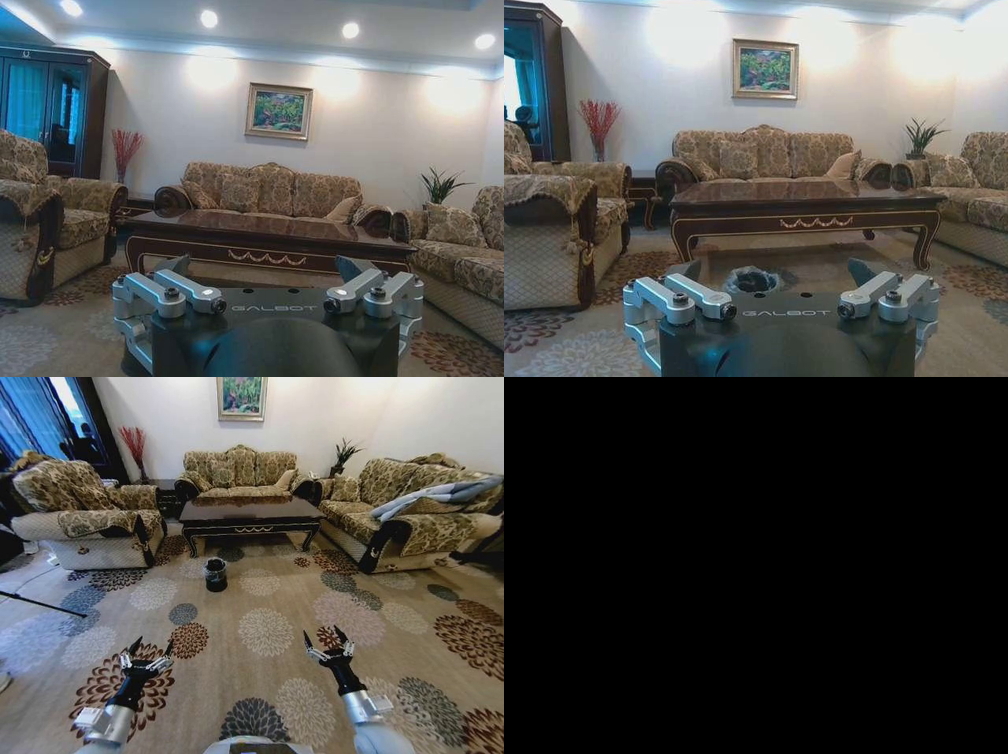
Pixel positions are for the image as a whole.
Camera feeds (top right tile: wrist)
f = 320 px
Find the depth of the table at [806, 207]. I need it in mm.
~1882 mm
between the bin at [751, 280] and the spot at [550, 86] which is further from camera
the spot at [550, 86]
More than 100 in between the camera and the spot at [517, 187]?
no
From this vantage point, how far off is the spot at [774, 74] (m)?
~3.827 m
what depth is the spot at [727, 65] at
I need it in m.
~3.731 m
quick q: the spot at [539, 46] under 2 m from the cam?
no
